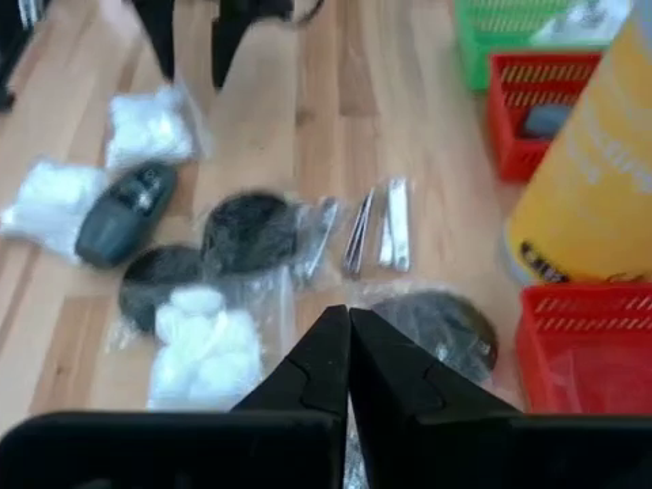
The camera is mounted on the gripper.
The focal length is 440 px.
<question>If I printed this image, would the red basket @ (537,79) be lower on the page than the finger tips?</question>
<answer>No.</answer>
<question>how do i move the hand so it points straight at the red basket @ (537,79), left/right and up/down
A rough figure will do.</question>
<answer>Right: 20 centimetres, then up: 6 centimetres.</answer>
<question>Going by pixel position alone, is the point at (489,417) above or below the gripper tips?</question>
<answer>Below.</answer>
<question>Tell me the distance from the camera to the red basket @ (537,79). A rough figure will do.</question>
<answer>40 centimetres.</answer>
